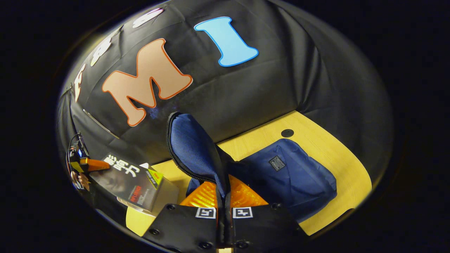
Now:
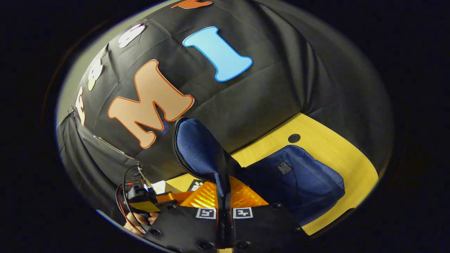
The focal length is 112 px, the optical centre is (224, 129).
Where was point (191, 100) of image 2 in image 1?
[189, 80]
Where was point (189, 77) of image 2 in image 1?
[192, 58]
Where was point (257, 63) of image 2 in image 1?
[263, 55]
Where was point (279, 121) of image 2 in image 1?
[274, 115]
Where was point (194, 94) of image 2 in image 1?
[194, 75]
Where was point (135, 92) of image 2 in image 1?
[135, 67]
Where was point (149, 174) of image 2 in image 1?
[132, 158]
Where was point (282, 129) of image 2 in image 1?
[275, 123]
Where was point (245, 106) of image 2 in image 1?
[243, 94]
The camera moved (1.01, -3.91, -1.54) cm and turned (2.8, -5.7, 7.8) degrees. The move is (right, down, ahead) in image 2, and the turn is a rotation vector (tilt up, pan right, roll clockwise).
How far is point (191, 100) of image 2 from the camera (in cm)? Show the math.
Same point in image 1: (189, 80)
Lens distortion: too large to triangulate
Depth: about 36.9 cm
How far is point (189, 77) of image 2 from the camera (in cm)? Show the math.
Same point in image 1: (192, 58)
Lens distortion: too large to triangulate
Depth: about 33.3 cm
